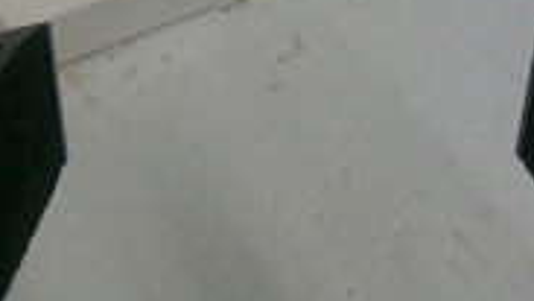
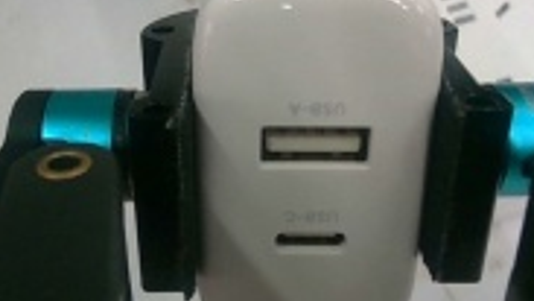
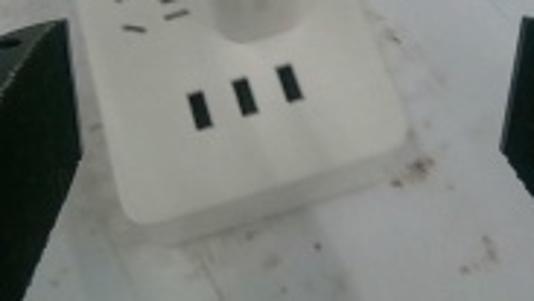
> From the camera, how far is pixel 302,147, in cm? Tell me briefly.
Roughly 18.0 centimeters from the viewpoint.
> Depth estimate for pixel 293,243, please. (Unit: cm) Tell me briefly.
Roughly 20.1 centimeters.
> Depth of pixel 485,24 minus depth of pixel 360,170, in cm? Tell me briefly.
3.7 centimeters more distance.
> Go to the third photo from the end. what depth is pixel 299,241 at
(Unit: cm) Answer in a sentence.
Pixel 299,241 sits about 21.8 centimeters away.
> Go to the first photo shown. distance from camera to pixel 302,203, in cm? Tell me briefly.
Estimated at 22.4 centimeters.
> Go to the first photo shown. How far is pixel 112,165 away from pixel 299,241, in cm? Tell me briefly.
Straight line: 7.1 centimeters.
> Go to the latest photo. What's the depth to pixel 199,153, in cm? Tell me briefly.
Roughly 18.1 centimeters.
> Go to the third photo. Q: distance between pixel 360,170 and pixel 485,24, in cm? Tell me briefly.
Roughly 8.0 centimeters.
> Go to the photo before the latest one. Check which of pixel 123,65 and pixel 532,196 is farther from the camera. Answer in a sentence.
Pixel 123,65 is further.
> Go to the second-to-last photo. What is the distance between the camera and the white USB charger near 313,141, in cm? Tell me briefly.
9.2 centimeters.
